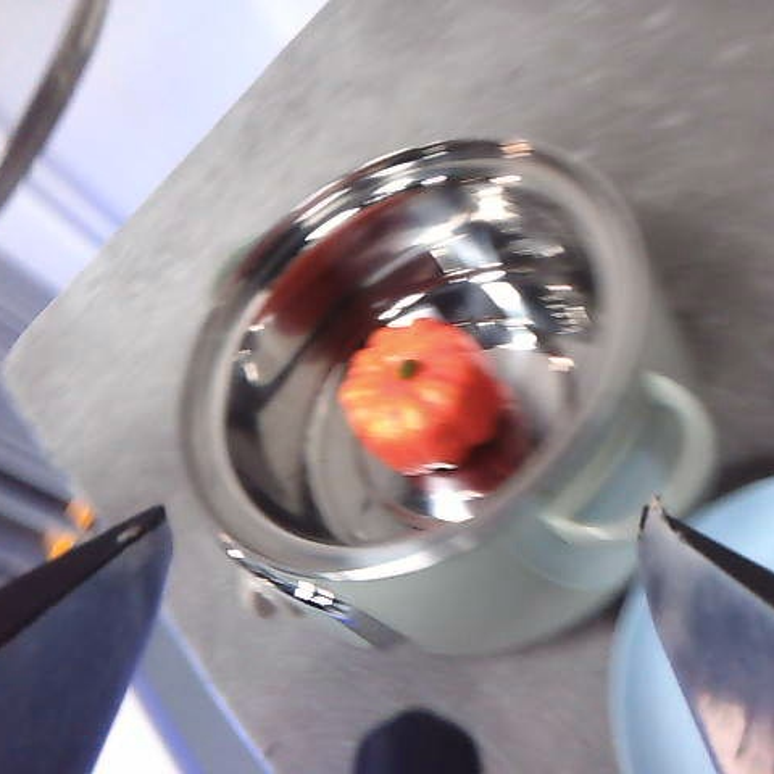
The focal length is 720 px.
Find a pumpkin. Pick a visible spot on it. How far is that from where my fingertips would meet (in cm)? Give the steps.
Where the fingertips would meet: at (405, 525), depth ≈ 13.4 cm
Pumpkin: at (420, 391), depth ≈ 34.8 cm
Forward = object depth - fingertip depth = 34.8 - 13.4 = 21.4 cm
Right of the fingertips ≈ 0.7 cm
Down from the fingertips ≈ -2.3 cm
Total distance = sqrt(forward^2 + right^2 + down^2) = sqrt(21.4^2 + 0.7^2 + (-2.3)^2) = 21.5 cm
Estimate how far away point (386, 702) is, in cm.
39.5
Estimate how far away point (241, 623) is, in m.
0.464
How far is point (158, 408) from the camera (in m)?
0.611
